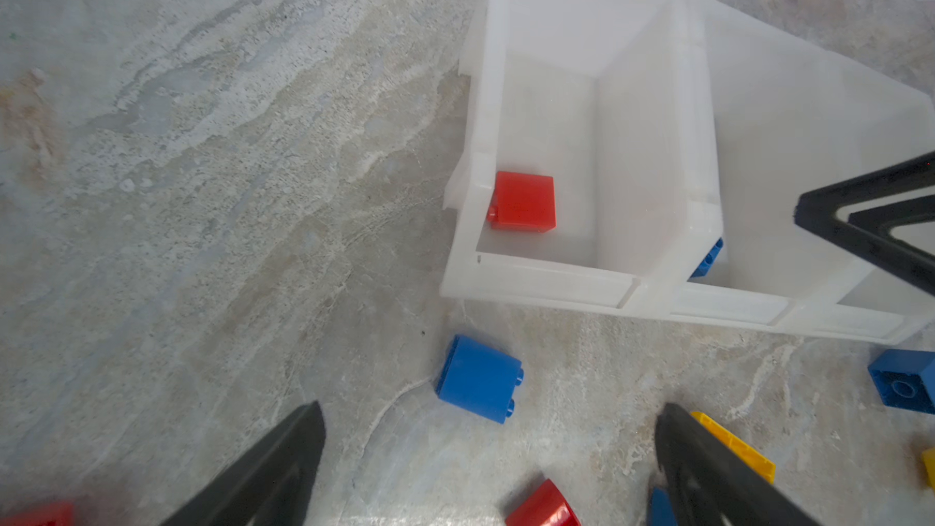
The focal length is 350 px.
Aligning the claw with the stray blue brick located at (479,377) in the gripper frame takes 1cm left and 6cm down.
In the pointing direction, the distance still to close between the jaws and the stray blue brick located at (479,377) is 7cm.
